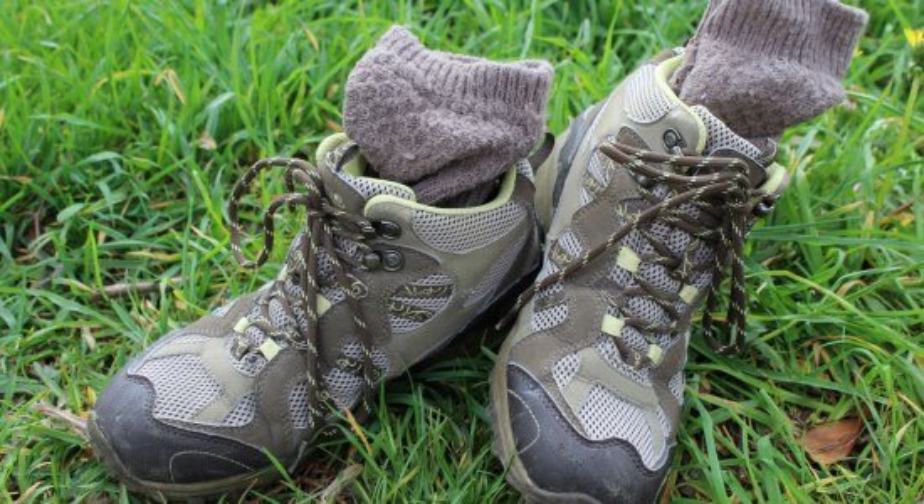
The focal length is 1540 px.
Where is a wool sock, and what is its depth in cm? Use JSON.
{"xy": [444, 116], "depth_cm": 79.7}
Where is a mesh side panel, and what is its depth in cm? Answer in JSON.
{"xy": [466, 227], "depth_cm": 80.8}
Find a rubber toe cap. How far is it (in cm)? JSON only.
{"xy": [162, 441], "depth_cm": 78.9}
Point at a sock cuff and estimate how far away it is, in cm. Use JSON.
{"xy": [469, 73], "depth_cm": 80.8}
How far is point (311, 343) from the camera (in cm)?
80.6
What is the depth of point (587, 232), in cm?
82.9
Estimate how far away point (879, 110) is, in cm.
104.6
